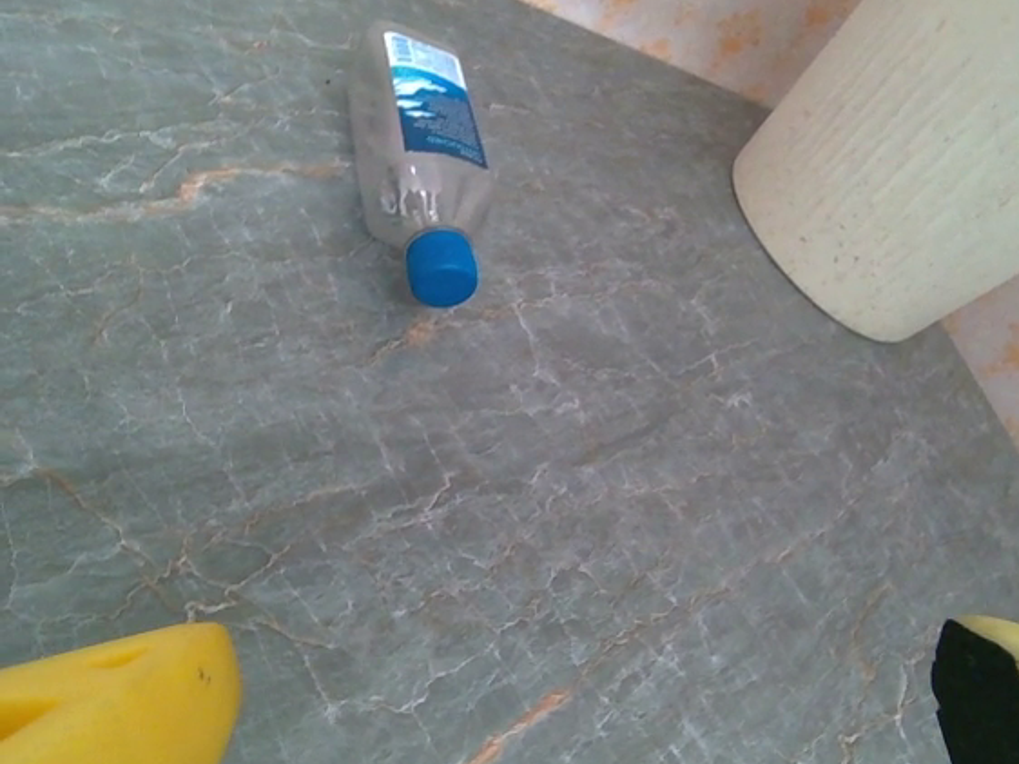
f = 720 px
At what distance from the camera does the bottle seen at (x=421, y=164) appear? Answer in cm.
The distance from the camera to the bottle seen at (x=421, y=164) is 30.9 centimetres.
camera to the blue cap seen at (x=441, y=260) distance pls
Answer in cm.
The z-distance from the camera to the blue cap seen at (x=441, y=260) is 30.1 centimetres.
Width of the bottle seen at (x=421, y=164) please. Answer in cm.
Width-wise, the bottle seen at (x=421, y=164) comes in at 6.0 centimetres.
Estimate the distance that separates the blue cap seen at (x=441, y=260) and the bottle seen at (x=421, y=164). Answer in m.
Going straight from the blue cap seen at (x=441, y=260) to the bottle seen at (x=421, y=164) covers 0.045 metres.
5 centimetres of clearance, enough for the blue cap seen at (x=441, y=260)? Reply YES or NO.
YES
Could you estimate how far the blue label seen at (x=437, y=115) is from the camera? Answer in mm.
The blue label seen at (x=437, y=115) is at a depth of 328 millimetres.
